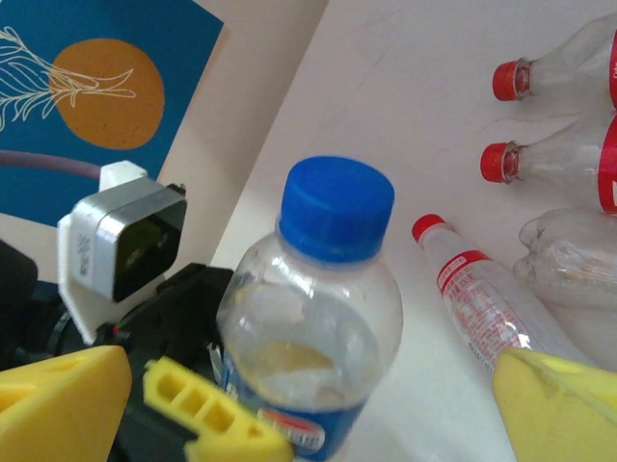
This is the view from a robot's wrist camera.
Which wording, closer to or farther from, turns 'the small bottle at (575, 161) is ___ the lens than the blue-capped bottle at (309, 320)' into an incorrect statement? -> closer to
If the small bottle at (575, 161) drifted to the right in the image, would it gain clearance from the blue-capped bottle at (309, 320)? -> yes
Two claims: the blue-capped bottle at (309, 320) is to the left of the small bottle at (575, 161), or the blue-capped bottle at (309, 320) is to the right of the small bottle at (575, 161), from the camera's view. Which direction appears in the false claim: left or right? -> right
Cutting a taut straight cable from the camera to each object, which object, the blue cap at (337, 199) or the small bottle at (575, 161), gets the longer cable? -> the small bottle
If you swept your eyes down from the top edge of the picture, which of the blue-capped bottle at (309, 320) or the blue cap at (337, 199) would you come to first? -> the blue cap
